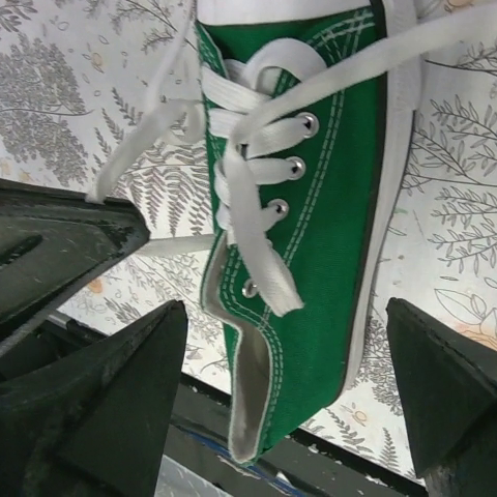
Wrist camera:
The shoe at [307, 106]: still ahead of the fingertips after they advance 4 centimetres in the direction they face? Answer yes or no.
Yes.
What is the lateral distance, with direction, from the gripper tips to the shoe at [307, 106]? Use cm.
right 0.8
